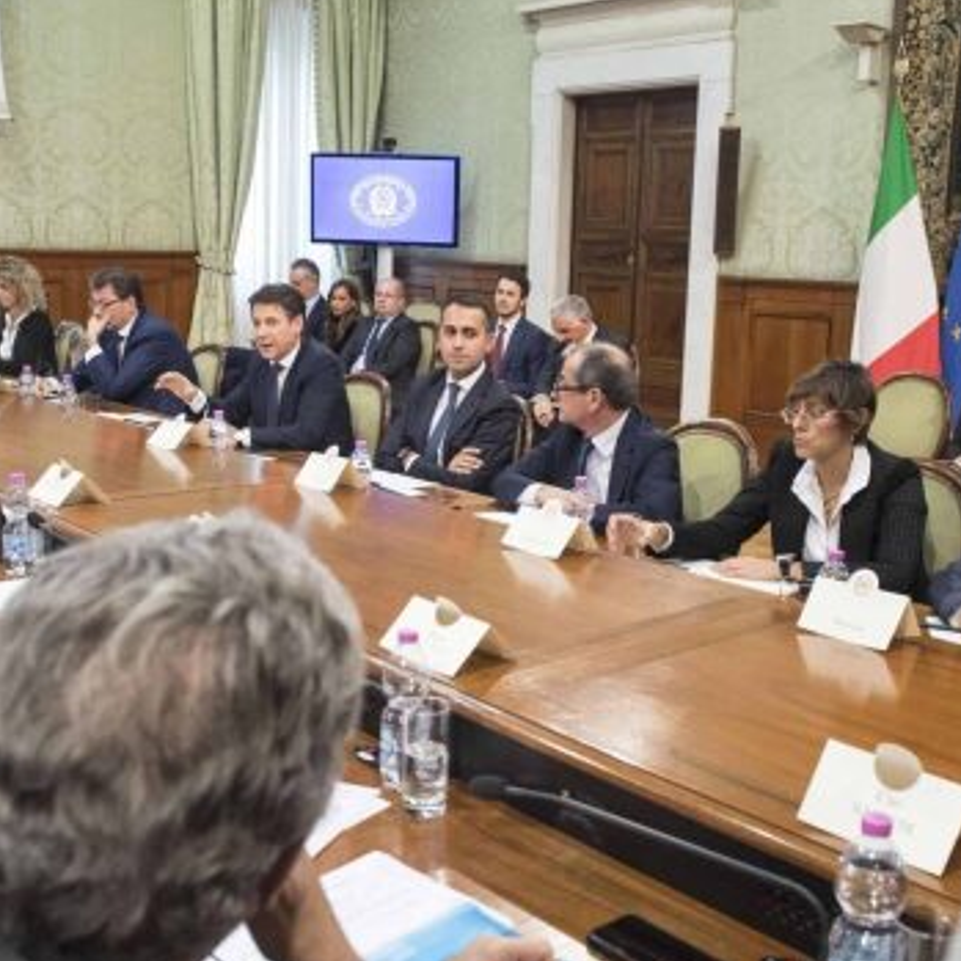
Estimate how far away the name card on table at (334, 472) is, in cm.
343.9
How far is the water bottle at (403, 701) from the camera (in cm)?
185.0
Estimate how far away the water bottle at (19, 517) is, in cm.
297.5
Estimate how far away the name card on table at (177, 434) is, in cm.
410.9
